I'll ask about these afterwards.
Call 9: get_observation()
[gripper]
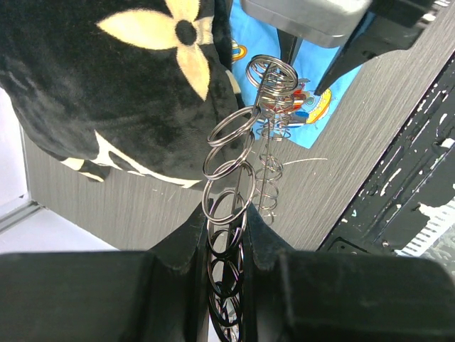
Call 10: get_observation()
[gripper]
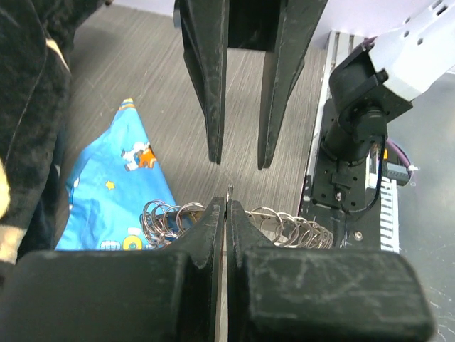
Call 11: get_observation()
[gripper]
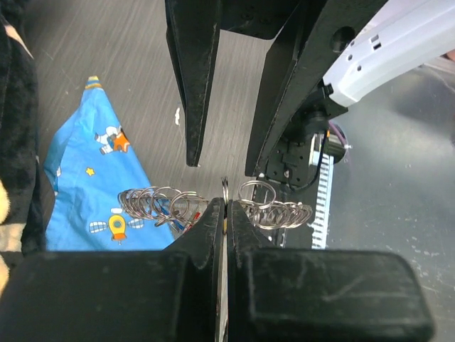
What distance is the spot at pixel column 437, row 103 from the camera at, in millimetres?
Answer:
574
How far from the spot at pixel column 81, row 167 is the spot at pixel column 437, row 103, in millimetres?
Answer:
681
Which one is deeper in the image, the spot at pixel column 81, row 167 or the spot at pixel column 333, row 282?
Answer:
spot at pixel column 81, row 167
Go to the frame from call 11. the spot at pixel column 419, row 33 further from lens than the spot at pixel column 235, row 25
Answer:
Yep.
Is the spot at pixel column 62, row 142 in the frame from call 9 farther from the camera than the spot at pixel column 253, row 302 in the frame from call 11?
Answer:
Yep.
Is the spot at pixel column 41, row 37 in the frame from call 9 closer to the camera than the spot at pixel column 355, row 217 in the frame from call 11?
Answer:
Yep.
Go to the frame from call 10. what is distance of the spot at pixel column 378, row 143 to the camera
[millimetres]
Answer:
343
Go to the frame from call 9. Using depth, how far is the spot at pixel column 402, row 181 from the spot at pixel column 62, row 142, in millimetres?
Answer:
463
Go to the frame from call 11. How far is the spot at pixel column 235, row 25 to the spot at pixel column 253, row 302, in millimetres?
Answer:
150
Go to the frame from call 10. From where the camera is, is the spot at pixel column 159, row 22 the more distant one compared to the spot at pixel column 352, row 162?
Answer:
Yep.
